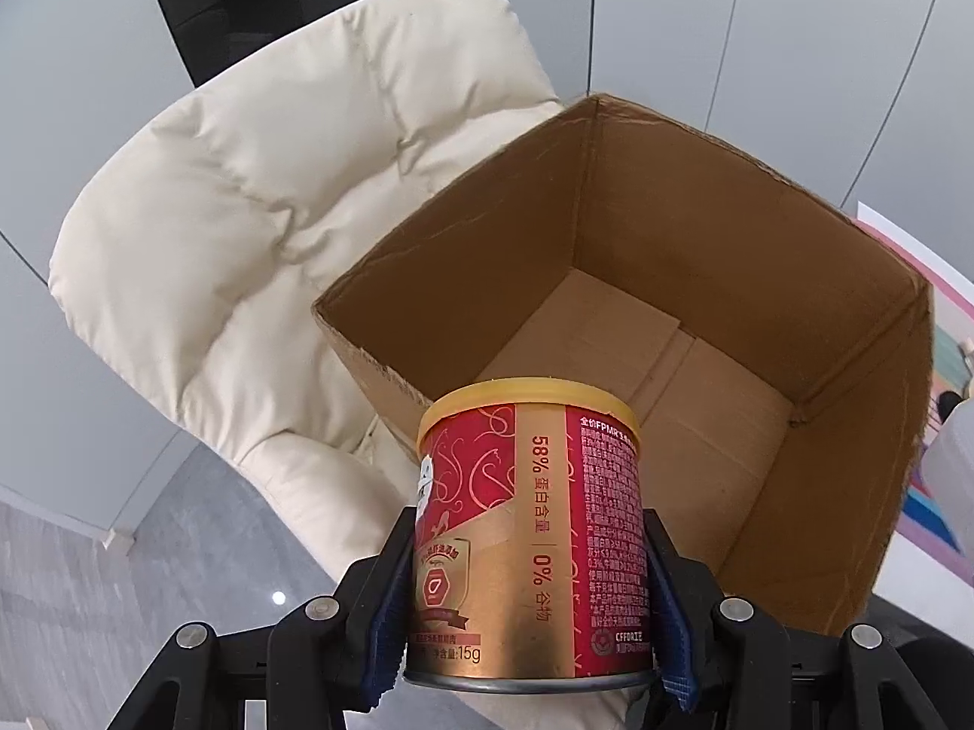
The red can has a width of 4.7 cm.
Going straight from the red can at (530,551) to the cardboard box at (618,252) covers 40.6 cm.
Along the camera's viewing axis, the cardboard box is 43.4 cm out.
From where the picture was taken, the red can is about 7.9 cm away.
